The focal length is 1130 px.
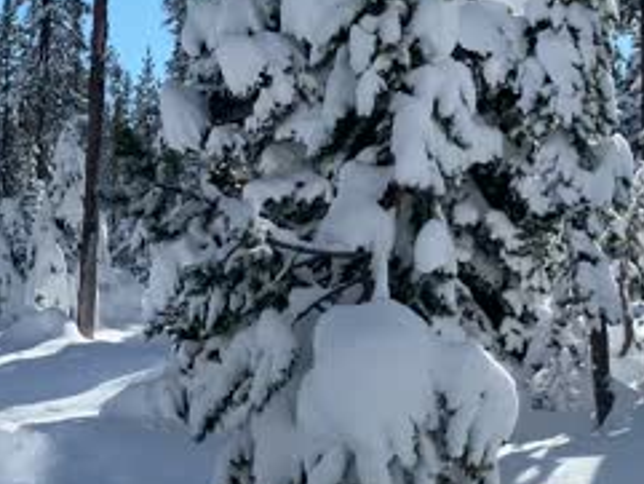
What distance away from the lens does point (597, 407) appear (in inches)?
495

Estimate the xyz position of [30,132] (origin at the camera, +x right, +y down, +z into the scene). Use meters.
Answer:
(-15.46, -5.92, 58.98)

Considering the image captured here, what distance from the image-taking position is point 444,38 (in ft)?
23.8

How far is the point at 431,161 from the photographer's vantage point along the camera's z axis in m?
7.18

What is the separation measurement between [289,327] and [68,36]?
3893 centimetres

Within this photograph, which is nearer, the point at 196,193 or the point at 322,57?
the point at 322,57

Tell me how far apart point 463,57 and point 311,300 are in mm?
1999

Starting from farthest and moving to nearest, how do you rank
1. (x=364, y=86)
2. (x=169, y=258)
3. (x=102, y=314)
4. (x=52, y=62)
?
1. (x=52, y=62)
2. (x=102, y=314)
3. (x=169, y=258)
4. (x=364, y=86)

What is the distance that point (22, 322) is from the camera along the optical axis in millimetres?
24596

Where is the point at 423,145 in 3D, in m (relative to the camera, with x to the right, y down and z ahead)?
(0.60, -0.58, 7.16)

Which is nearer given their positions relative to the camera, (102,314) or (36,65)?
(102,314)

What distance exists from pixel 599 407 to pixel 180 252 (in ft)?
17.6

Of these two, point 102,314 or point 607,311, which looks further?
point 102,314

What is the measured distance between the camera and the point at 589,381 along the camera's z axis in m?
13.9

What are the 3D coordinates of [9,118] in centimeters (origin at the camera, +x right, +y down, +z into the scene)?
(-1501, -601, 5321)

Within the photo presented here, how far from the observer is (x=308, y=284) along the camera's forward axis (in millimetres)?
7704

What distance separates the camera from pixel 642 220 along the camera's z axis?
17.3 m

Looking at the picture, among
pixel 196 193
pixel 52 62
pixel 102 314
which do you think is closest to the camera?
pixel 196 193

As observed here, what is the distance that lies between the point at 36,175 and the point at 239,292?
50.1 meters

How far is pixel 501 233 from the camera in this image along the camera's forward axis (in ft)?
27.1

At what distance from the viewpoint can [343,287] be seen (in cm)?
759

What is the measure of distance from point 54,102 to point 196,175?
39814mm

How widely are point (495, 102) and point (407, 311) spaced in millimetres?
2080
